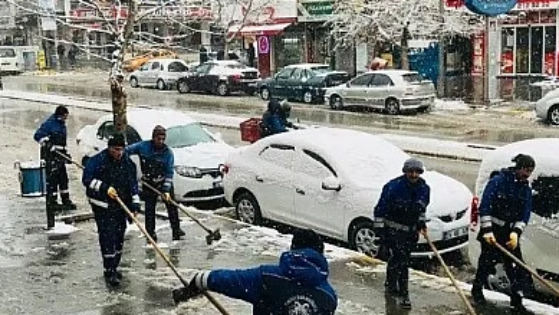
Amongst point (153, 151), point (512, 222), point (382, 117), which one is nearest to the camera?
point (512, 222)

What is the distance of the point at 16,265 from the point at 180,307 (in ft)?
9.20

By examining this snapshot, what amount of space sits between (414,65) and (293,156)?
27664 millimetres

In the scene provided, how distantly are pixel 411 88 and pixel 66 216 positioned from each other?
17.5 meters

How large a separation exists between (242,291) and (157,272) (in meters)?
5.40

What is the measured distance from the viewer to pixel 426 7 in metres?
34.3

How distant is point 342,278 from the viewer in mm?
9898

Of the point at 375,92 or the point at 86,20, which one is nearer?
the point at 86,20

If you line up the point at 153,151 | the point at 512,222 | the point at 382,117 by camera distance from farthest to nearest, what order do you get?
the point at 382,117 > the point at 153,151 > the point at 512,222

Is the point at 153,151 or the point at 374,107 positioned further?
the point at 374,107

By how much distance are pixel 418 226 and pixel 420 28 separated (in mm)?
27103

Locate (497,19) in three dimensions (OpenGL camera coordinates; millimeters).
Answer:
(8821, 5568, -36364)

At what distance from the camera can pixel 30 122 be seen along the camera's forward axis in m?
28.7

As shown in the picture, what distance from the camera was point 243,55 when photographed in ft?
163

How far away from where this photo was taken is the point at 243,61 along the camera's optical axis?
159 ft

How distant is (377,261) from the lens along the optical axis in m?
10.5

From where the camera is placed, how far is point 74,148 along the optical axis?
2197 cm

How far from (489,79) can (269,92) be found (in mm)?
8551

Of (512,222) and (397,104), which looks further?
(397,104)

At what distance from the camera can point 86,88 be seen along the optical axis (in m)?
42.8

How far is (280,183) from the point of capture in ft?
40.2

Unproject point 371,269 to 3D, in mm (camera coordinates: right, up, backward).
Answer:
(1048, -1278, -10197)

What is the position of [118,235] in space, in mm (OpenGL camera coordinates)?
(-1813, -875, -10081)
